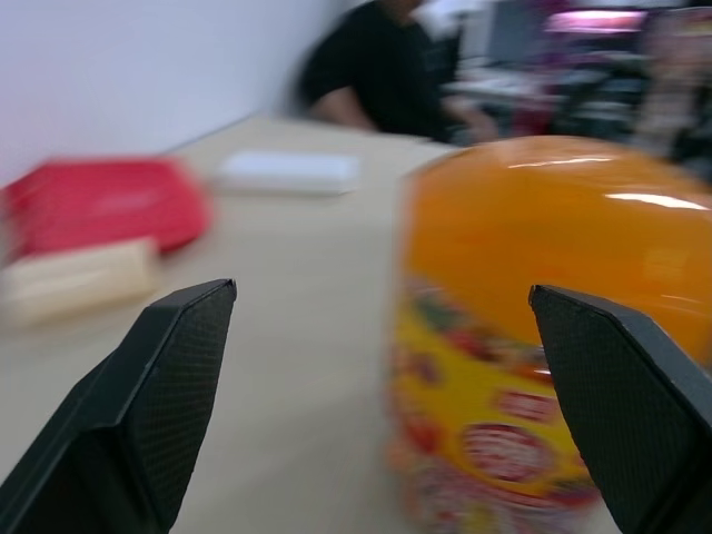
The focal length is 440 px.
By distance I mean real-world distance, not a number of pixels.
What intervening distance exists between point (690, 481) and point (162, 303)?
84 mm

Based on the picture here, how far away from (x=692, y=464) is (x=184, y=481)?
0.075 m

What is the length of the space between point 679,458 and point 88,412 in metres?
0.079

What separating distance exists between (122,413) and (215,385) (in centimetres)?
3.2

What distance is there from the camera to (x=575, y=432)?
81mm

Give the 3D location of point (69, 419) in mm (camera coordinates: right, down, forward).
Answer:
(-37, 20, 56)

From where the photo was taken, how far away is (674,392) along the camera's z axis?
6.0cm

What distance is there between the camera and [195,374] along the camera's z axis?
3.01 inches

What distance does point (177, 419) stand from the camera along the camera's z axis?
69 millimetres

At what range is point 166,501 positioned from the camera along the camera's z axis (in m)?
0.065

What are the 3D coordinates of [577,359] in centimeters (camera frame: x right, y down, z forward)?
(4.2, 1.8, 8.2)

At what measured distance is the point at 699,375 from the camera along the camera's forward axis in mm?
62

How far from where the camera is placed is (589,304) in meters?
0.082

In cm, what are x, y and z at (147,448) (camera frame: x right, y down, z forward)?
(-2.9, 2.6, 6.0)

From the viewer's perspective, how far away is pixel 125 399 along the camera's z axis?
0.057 m

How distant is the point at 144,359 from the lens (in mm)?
63
